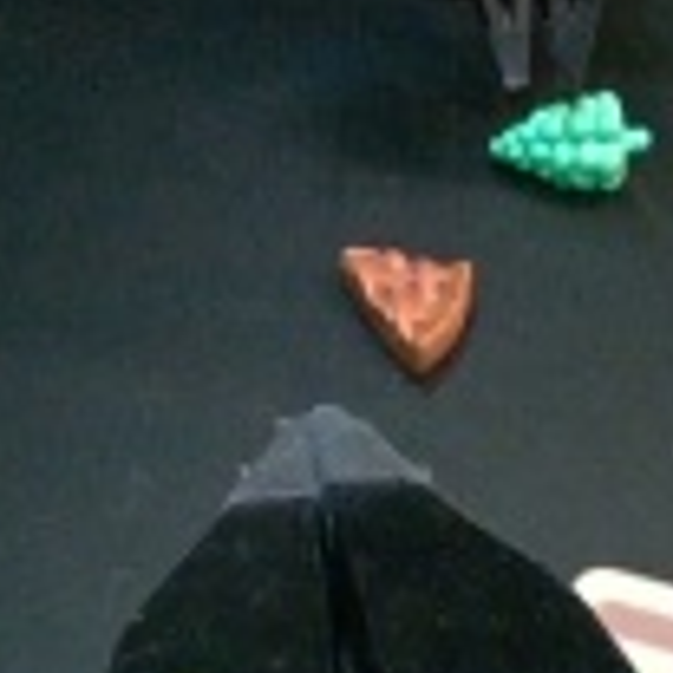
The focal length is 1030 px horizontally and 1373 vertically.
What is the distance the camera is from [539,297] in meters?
0.58

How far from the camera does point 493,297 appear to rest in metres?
0.58

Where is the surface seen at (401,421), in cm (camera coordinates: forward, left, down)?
(52.7, -3.3, 3.2)

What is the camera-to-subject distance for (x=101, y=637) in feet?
1.49

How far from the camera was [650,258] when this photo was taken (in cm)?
59.6

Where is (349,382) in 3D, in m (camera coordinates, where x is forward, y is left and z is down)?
(0.540, -0.006, 0.017)

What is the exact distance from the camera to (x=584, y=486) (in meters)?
0.51

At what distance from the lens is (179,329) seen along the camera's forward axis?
0.56m

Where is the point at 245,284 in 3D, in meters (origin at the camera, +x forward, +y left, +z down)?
(0.579, 0.052, -0.023)

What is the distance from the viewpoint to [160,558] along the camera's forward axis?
0.48 meters

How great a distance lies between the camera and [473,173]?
0.64m

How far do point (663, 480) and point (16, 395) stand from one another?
32.8 centimetres

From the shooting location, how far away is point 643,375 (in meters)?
0.54
